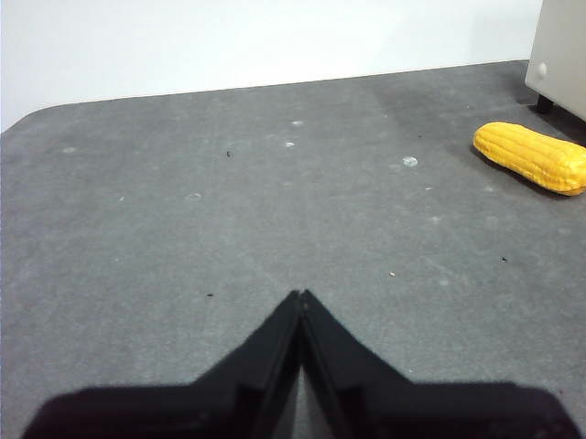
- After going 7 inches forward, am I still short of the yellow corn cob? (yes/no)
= yes
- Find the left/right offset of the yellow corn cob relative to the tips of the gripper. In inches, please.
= right by 8.5
